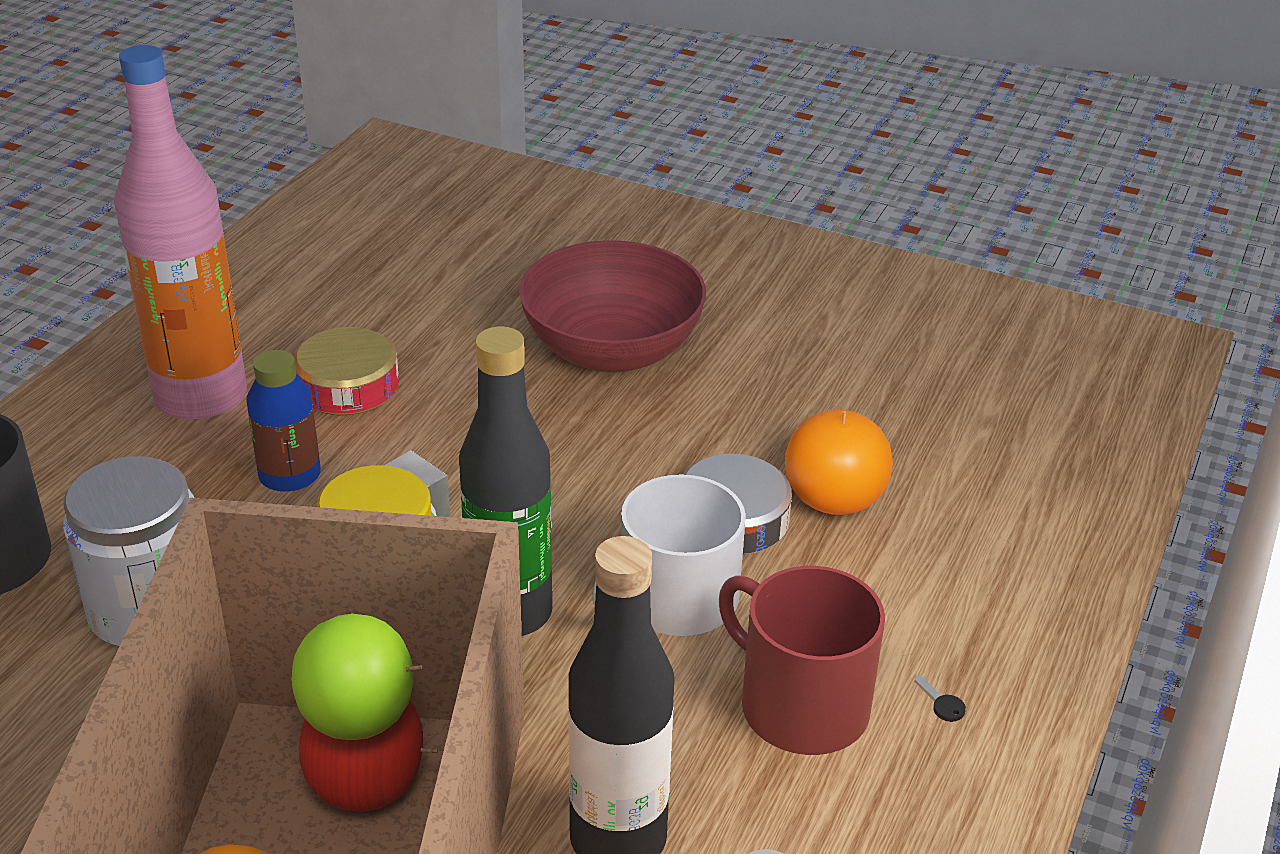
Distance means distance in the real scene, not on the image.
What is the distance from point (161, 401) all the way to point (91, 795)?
546 mm

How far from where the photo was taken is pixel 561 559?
3.970 feet

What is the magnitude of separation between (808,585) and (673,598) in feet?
0.323

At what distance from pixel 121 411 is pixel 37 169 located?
1.974m

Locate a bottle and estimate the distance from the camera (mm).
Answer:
[620,713], 905 mm

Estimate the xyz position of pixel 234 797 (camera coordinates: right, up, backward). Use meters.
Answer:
(-0.253, -0.231, -1.026)

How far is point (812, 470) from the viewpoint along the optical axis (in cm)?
121.5

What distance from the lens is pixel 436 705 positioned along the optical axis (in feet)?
3.519

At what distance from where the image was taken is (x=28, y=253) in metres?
2.881

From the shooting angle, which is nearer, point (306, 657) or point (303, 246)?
point (306, 657)

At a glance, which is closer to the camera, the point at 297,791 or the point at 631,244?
the point at 297,791

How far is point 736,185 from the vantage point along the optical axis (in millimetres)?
3123

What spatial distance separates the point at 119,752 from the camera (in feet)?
2.875

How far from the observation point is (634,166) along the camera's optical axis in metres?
3.173

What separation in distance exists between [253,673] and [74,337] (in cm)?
177.2

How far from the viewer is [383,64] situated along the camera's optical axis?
302.8 cm

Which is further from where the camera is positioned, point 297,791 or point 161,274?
point 161,274

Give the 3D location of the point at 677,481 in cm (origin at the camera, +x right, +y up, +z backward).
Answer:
(2.7, -3.9, -117.1)
